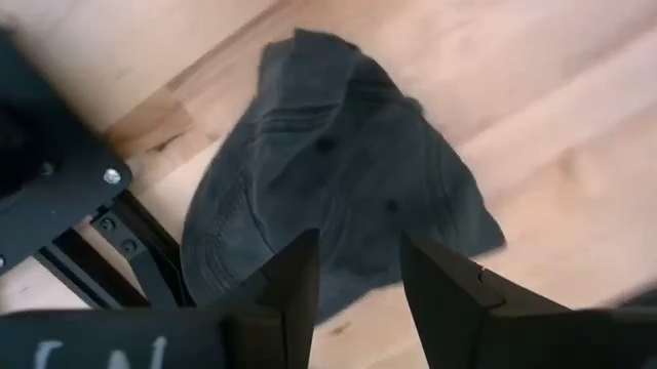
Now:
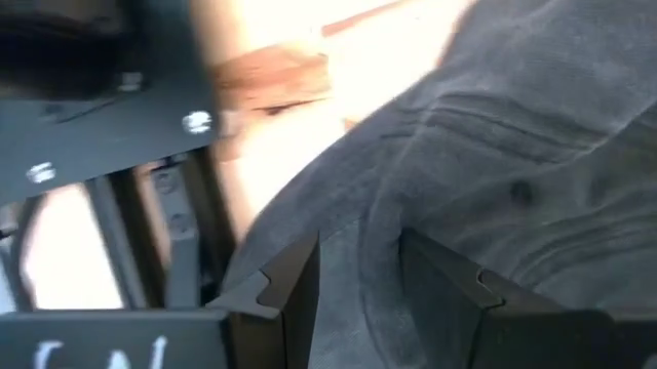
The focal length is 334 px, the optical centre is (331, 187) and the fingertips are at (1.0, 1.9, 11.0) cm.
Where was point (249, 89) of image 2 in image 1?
[137, 139]
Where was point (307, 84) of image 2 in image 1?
[176, 122]
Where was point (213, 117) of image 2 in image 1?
[119, 168]
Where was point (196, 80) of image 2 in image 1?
[96, 148]
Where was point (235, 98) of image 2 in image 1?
[130, 148]
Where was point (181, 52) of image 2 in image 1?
[76, 134]
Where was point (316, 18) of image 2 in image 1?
[158, 80]
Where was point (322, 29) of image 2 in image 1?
[167, 88]
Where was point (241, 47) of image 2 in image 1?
[117, 113]
